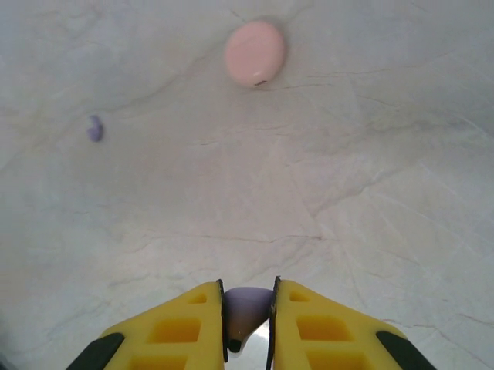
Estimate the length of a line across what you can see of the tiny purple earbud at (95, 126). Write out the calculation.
Real size: about 3.0 cm
Edge pixels: (92, 141), (98, 116)
Size in pixels = sqrt((98 - 92)^2 + (141 - 116)^2) = 26 px
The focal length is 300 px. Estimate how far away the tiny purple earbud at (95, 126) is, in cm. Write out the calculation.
Distance = focal length * real size / size in pixels = 300 * 3.0 / 26 = 34.6 cm
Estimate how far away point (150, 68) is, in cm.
30.7
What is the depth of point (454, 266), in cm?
17.4
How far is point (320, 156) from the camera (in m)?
0.217
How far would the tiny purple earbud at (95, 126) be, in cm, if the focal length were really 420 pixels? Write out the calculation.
Distance = focal length * real size / size in pixels = 420 * 3.0 / 26 = 48.5 cm
